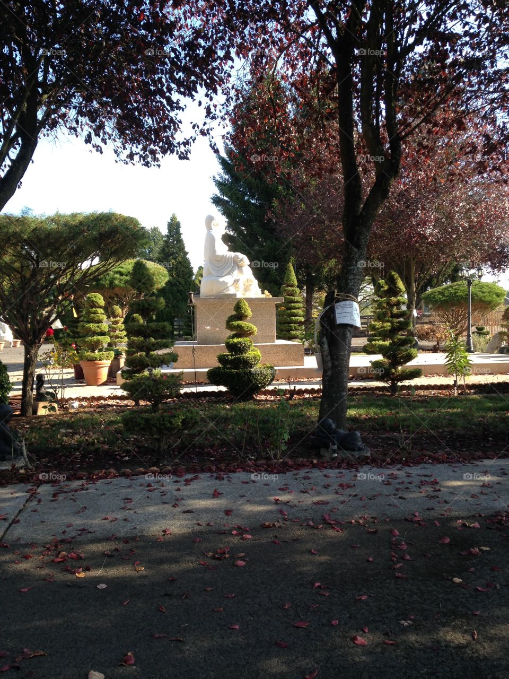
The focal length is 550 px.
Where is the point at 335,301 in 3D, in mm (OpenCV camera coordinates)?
(914, -432, 6215)

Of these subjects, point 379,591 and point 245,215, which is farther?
point 245,215

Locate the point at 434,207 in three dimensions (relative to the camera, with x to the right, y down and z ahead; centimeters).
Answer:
(668, -489, 2053)

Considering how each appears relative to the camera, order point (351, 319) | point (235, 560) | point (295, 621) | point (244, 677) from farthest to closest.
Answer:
point (351, 319) > point (235, 560) > point (295, 621) > point (244, 677)

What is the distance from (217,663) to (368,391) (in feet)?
30.2

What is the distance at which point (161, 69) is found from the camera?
7270mm

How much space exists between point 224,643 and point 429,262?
75.8ft

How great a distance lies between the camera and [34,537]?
3752mm

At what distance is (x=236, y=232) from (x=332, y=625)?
32.5m

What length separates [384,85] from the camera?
6363 millimetres

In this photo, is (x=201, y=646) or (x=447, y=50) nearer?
(x=201, y=646)

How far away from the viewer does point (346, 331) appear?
20.1ft

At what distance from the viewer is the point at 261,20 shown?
23.4 feet

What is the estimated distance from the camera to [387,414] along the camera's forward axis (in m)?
8.01

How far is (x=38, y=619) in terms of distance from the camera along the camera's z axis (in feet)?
9.08

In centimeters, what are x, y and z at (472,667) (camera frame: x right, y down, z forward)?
(94, 141, 239)

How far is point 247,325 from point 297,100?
4195mm

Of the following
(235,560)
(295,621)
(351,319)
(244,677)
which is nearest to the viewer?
(244,677)

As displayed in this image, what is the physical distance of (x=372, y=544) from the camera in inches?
143

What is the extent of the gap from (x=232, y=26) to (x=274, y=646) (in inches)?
284

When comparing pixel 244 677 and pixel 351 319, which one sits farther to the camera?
pixel 351 319

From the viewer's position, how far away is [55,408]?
30.2ft

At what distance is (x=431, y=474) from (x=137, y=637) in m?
3.44
